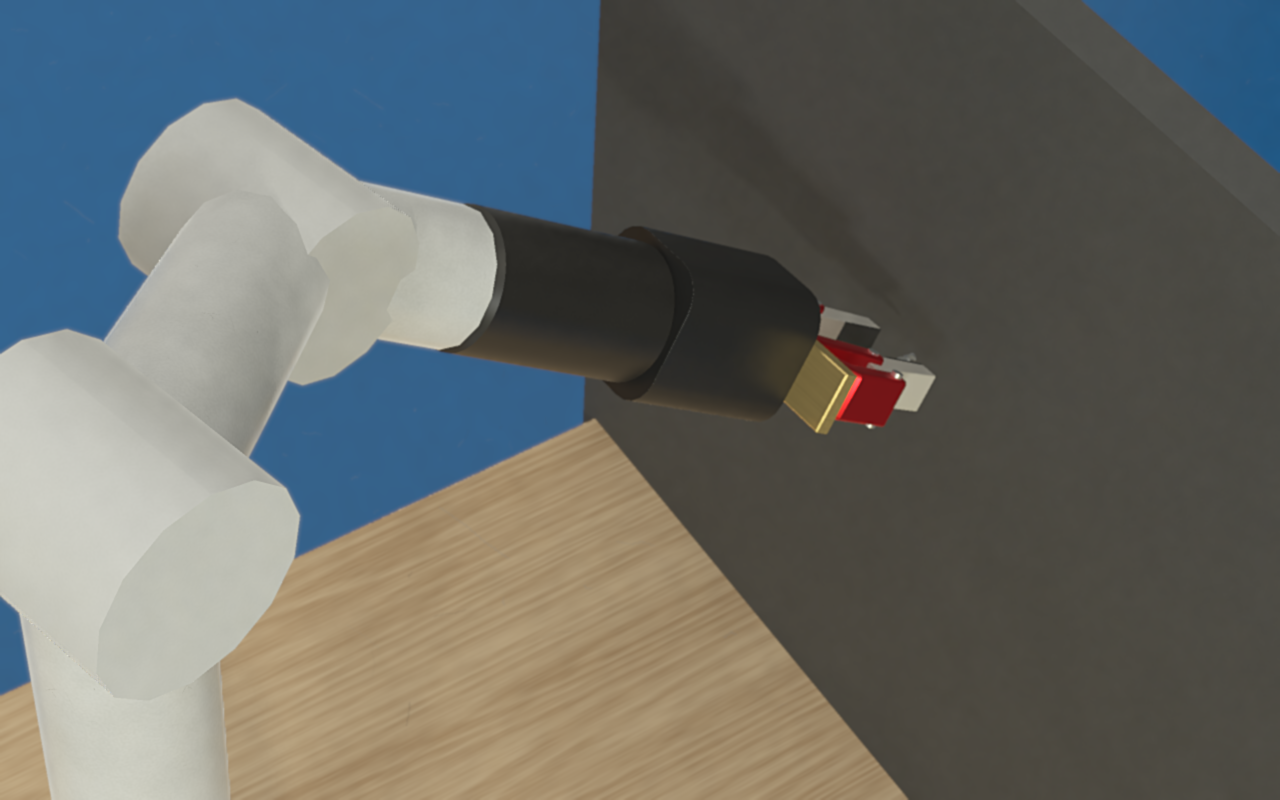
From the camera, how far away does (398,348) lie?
259.4cm

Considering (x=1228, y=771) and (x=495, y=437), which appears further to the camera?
(x=495, y=437)

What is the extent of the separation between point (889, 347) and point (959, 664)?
15.4 centimetres

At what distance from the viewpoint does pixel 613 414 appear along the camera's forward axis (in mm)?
1282

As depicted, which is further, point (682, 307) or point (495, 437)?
point (495, 437)

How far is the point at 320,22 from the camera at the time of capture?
293.4cm

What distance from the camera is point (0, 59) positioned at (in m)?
2.87

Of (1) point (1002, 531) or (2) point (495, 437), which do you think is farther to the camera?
(2) point (495, 437)

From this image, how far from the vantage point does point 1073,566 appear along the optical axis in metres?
0.94

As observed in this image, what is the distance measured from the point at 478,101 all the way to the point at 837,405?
2.05m

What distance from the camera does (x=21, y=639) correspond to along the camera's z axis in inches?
91.63

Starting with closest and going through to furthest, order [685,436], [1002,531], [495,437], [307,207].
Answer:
[307,207] → [1002,531] → [685,436] → [495,437]

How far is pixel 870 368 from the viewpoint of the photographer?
34.38 inches

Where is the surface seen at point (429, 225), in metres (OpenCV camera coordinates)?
(-0.066, -0.055, 0.755)

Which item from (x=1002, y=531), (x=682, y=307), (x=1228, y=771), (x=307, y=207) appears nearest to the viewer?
(x=307, y=207)

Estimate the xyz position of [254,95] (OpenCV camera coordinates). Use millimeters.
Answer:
(-454, -358, 2844)

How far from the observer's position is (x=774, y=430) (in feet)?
3.68

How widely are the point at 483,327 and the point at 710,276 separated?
0.09 m

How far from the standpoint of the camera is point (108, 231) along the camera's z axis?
2.69m

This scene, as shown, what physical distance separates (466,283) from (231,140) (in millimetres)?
88

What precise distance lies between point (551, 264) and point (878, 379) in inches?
5.78

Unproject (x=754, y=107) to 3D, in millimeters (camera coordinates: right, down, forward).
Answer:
(48, -123, 1015)

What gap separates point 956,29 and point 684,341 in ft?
0.51
